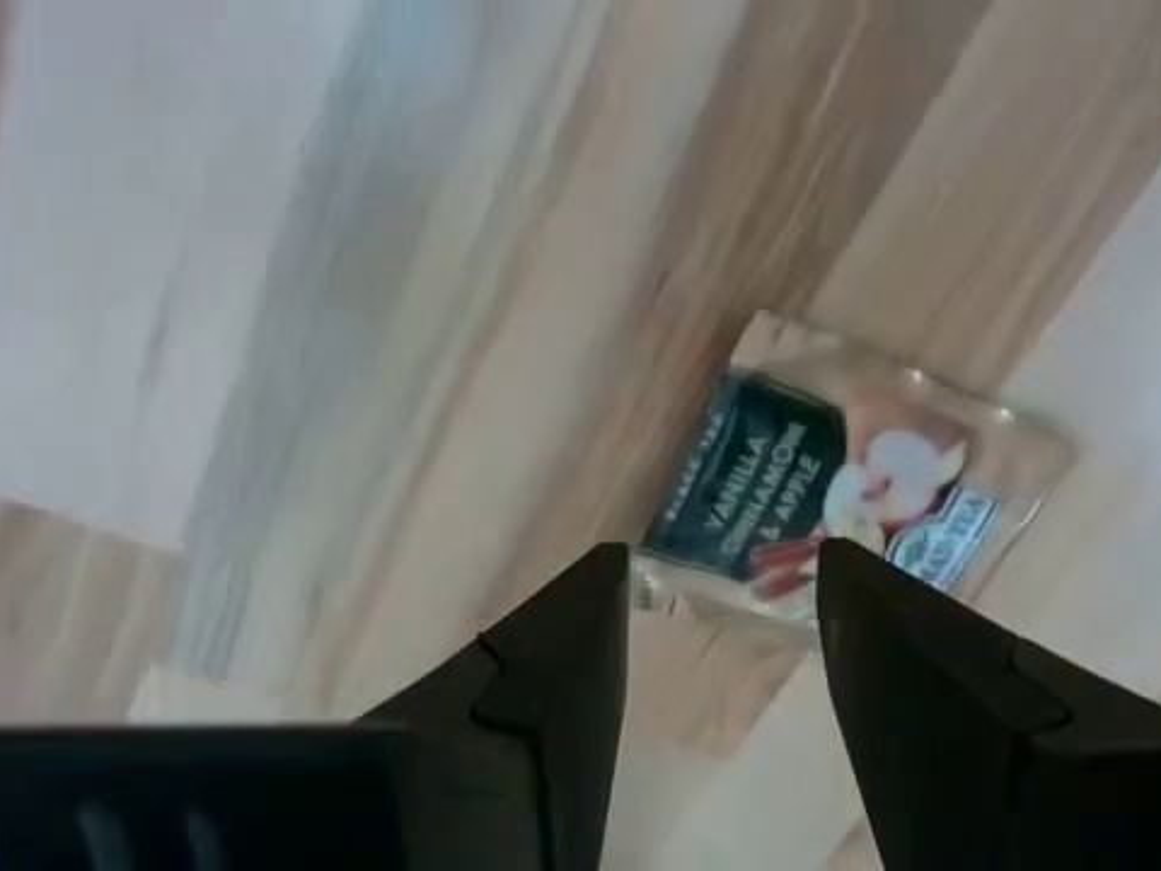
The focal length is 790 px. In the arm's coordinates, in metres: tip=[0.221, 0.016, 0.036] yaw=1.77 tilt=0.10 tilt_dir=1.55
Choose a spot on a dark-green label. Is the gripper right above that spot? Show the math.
Dark-green label: at (763, 475)
Where the gripper would land: (687, 458)
Error right in the picture: about 0.015 m
Error up in the picture: about -0.004 m
Picture right, in the arm's axes = (cos(yaw), sin(yaw)) = (cos(1.77), sin(1.77)) = (-0.198, 0.980)
Picture up, in the arm's axes = (-sin(yaw), cos(yaw)) = (-0.980, -0.198)
Move = error right * picture right + error up * picture up = 0.015 * (-0.198, 0.980) + (-0.004) * (-0.980, -0.198) = (0.001, 0.015) m
Target = tip + move = (0.221, 0.016) + (0.001, 0.015) = (0.222, 0.031) m
Length of the move = sqrt(0.001^2 + 0.015^2) = 0.015 m
Lined up (within 0.02 m)? 0.015 < 0.02, so yes
